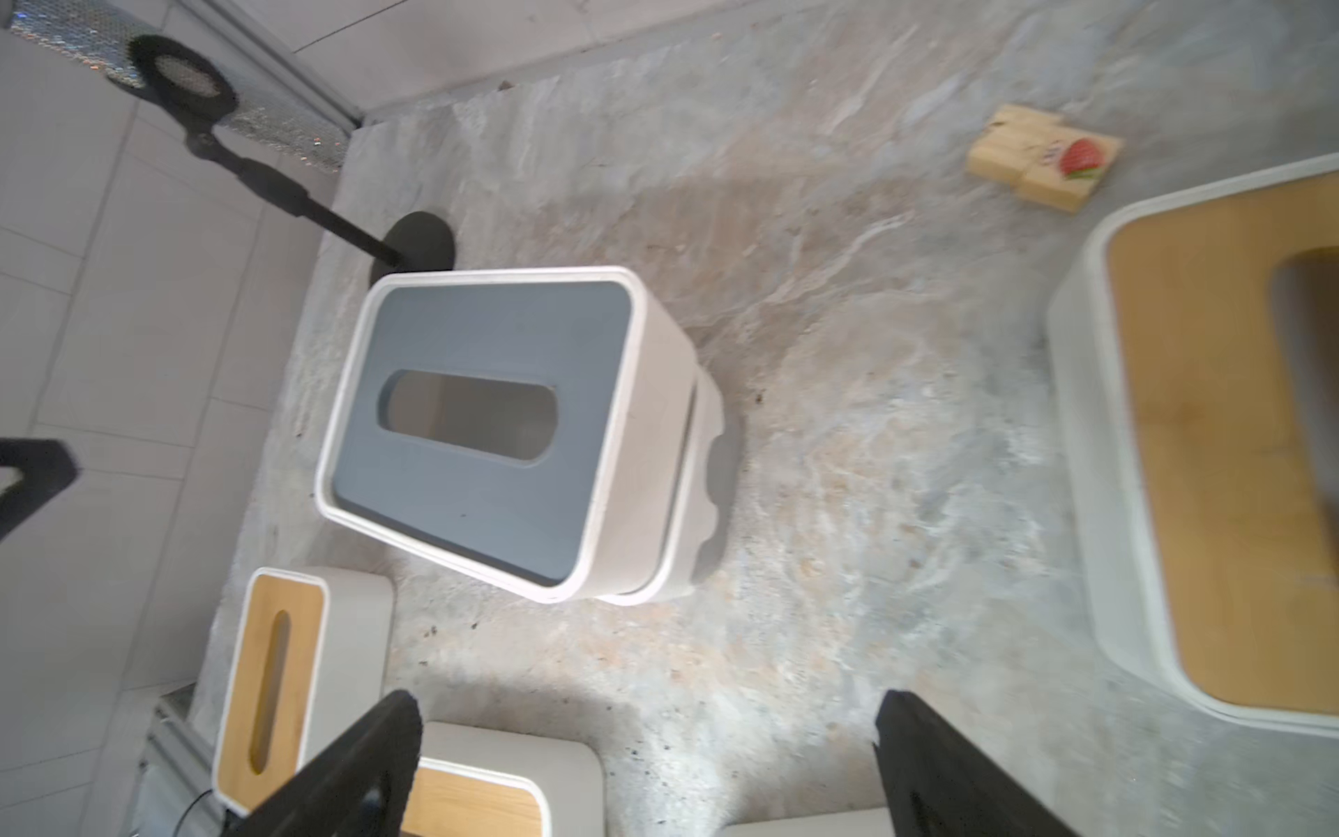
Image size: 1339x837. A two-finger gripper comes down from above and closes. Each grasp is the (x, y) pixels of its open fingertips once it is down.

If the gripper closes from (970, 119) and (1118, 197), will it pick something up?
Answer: Yes

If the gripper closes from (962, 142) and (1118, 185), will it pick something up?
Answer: Yes

